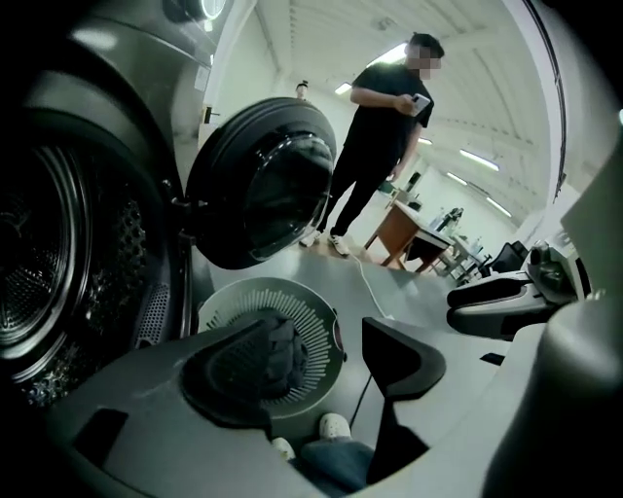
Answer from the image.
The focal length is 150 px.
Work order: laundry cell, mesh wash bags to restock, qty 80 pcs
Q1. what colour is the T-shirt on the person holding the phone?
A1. The T-shirt is black.

Q2. Calculate the distance from the standing person near (380, 127) to the door near (258, 180).
A2. 0.837 metres

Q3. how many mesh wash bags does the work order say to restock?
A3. The work order says to restock 80 pcs.

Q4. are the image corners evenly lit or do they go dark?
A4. The corners go dark, with heavy black vignetting around the wide-angle view.

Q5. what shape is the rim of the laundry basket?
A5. The basket's rim is round.

Q6. Camera distance of the door near (258, 180)?
A6. Close to 0.229 metres.

Q7. How much distance separates the camera from the clothes near (277, 345)?
A7. Its depth is about 0.385 metres.

Q8. For this photo, is the point at (410, 233) or the standing person near (380, 127) closer to the camera?
A8. Going with the standing person near (380, 127).

